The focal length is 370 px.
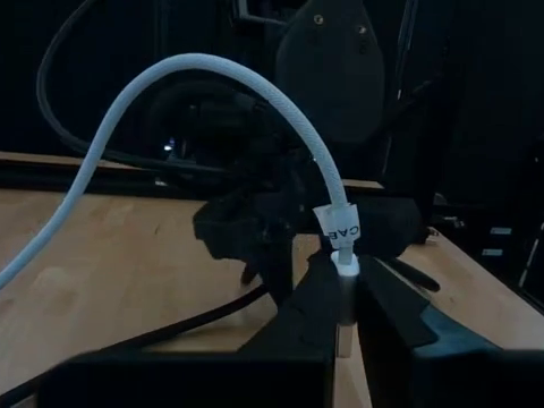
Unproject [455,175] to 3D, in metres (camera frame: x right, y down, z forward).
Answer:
(0.348, -0.055, 0.665)

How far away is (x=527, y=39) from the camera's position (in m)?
0.613

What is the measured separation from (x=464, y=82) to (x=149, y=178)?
0.524 m

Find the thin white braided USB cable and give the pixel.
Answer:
[218, 66]

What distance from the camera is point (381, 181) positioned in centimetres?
74.1

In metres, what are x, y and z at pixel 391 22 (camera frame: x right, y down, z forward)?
(0.408, -0.619, 1.215)

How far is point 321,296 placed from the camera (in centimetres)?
7.5

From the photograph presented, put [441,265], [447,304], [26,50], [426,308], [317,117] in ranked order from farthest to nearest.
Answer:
[26,50] → [441,265] → [447,304] → [317,117] → [426,308]

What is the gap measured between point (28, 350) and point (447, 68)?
0.626m

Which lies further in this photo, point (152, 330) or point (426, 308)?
point (152, 330)

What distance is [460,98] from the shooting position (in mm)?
567

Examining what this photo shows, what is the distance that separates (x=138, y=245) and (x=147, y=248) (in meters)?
0.014

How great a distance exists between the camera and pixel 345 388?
263 mm

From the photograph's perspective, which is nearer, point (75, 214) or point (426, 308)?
point (426, 308)

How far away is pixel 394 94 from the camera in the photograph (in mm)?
1281

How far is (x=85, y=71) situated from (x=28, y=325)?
2.813 ft

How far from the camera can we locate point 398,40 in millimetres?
1234

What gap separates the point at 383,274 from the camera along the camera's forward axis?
87 mm
